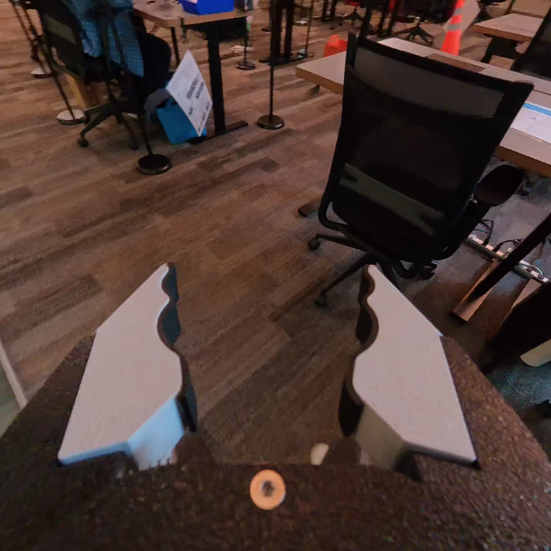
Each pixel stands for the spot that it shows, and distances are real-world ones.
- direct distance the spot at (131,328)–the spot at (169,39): 5.1 m
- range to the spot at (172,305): 0.1 m
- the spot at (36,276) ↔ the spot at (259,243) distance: 1.2 m
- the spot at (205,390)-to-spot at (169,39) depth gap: 2.8 m
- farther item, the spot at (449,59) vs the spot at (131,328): the spot at (449,59)
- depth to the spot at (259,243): 1.7 m
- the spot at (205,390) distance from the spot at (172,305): 1.1 m
